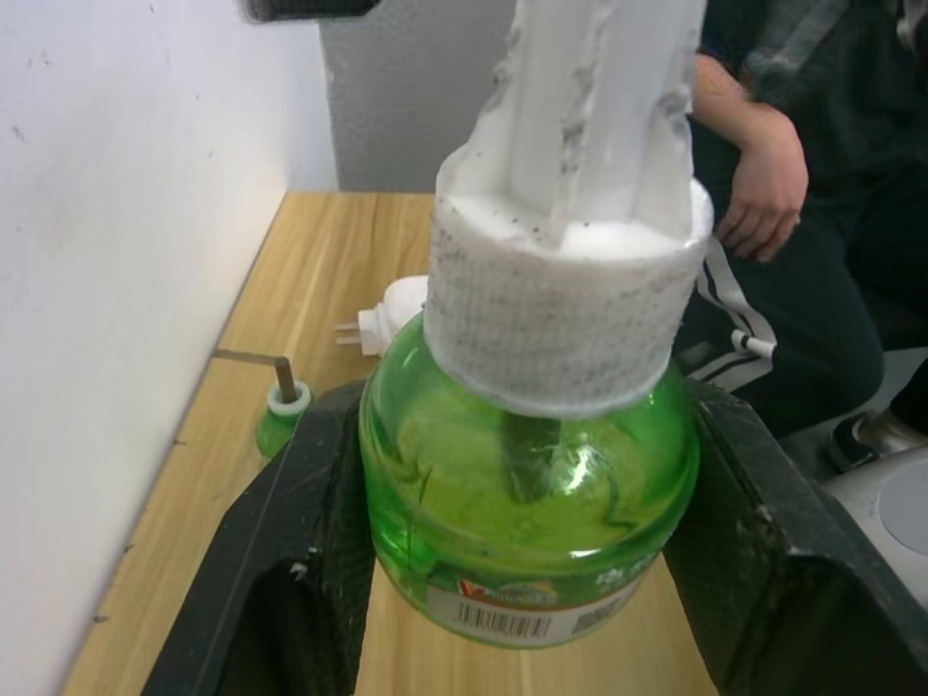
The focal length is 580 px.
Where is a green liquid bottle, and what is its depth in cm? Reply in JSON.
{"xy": [516, 525], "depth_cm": 6.1}
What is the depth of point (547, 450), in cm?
6.0
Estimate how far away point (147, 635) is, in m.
0.249
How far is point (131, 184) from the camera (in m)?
0.285
